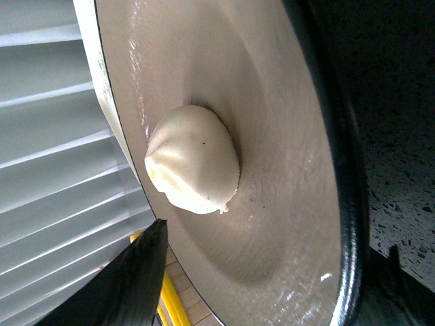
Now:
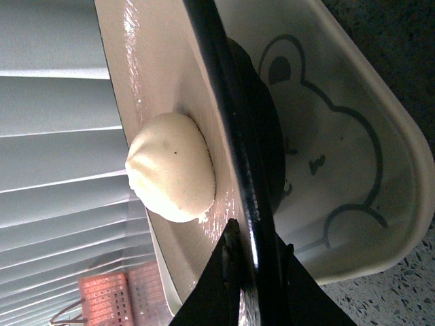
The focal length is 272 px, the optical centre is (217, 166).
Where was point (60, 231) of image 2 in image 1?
[67, 212]
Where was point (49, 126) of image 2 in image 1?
[27, 91]
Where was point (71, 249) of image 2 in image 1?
[84, 235]
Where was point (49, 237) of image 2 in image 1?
[60, 219]
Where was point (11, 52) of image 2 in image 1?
out of view
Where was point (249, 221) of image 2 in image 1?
on the gripper
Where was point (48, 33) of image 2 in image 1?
[2, 7]
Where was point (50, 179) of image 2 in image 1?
[42, 148]
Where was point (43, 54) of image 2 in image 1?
[3, 23]
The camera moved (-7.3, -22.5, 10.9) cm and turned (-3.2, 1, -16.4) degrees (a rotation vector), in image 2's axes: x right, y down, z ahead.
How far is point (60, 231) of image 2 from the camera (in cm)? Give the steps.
In image 1: (67, 212)
Lens distortion: small
Without the rotation = (67, 212) rotated by (3.2, -1, 16.4) degrees = (57, 152)
Shift in y = 152 − 231 = -79 px
Pixels from centre = 152 − 166 = -14 px
Depth = (focal length × move down − pixels from centre × move ahead) ÷ shift = (272 × (-22.5) − (-14) × 10.9) ÷ (-79) = (-6120 − (-152.6)) ÷ (-79) = -5967.4 ÷ (-79) = 75.5 cm
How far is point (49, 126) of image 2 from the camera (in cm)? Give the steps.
In image 1: (27, 91)
Lens distortion: small
Without the rotation = (27, 91) rotated by (3.2, -1, 16.4) degrees = (48, 20)
Shift in y = 20 − 126 = -106 px
Pixels from centre = 20 − 166 = -146 px
Depth = (focal length × move down − pixels from centre × move ahead) ÷ shift = (272 × (-22.5) − (-146) × 10.9) ÷ (-106) = (-6120 − (-1591.4)) ÷ (-106) = -4528.6 ÷ (-106) = 42.7 cm
